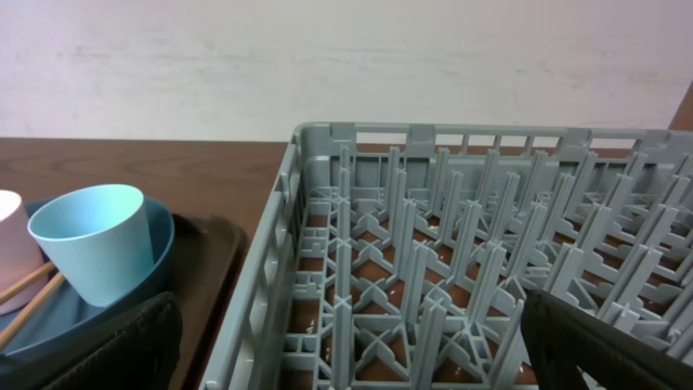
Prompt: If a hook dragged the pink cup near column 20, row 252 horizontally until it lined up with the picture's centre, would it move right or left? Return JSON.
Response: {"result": "right"}

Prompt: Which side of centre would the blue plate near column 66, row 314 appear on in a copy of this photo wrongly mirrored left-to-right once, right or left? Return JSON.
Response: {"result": "right"}

